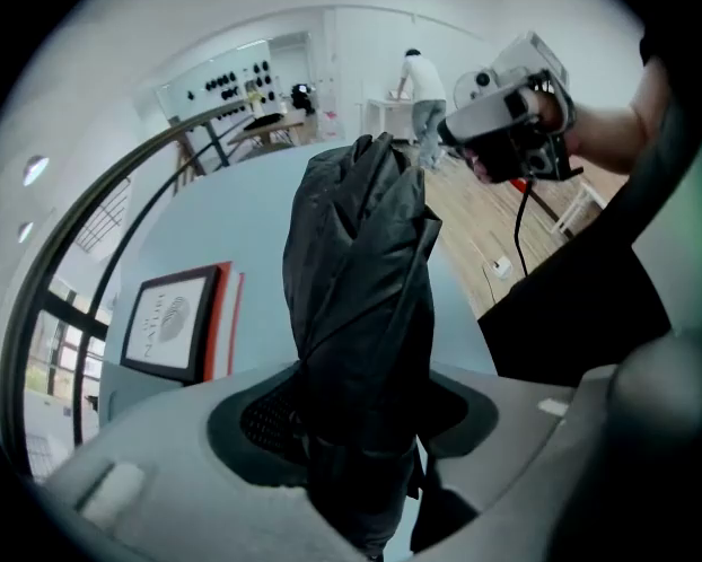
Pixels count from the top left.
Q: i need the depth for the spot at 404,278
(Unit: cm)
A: 7.4 cm.
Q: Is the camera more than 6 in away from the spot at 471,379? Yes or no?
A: No.
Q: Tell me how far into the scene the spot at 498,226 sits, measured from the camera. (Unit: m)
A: 1.459 m.
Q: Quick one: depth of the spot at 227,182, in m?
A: 0.460 m.
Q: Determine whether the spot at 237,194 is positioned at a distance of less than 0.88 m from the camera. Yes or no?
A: Yes.
